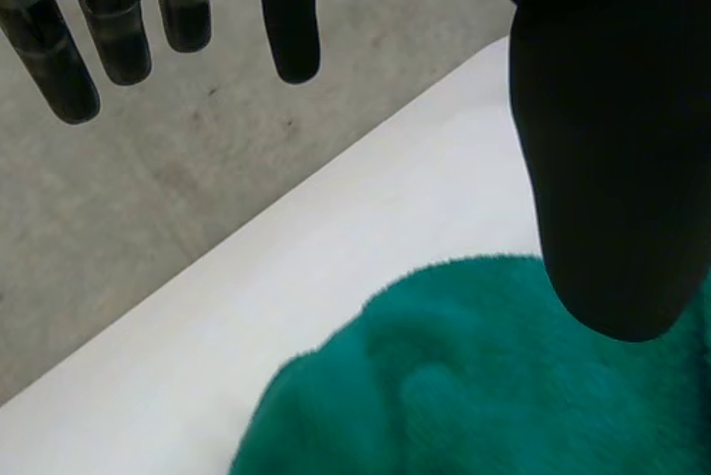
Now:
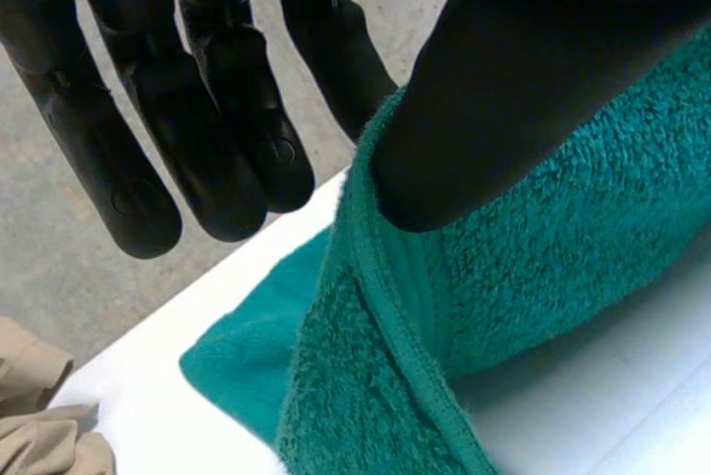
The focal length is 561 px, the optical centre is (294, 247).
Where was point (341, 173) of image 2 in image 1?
[176, 279]
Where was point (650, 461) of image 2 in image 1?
out of view
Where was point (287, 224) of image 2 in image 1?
[117, 338]
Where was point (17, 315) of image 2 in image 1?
out of view
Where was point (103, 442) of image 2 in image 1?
out of view
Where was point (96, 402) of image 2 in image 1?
out of view
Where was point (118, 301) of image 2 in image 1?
out of view
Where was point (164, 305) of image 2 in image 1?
out of view
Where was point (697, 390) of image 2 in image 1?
out of view
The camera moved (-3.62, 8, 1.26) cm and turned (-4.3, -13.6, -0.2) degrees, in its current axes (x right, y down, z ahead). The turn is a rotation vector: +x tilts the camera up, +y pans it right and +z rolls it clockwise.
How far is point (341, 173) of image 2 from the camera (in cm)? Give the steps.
In image 1: (176, 279)
Lens distortion: small
Corrected for the turn = (176, 279) rotated by (4.3, 13.6, 0.2) degrees = (311, 236)
Parallax in y = 236 - 173 = 63 px
Pixels from centre = 236 - 247 = -11 px
Depth = (focal length · move down - pixels from centre · move ahead) / parallax = (561 · 8 - (-11) · 1.26) / 63 = (4488 - (-13.86)) / 63 = 4501.86 / 63 = 71.5 cm
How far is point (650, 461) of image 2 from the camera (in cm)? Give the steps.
In image 1: out of view, so can't triangulate
Depth ≈ 16.1 cm
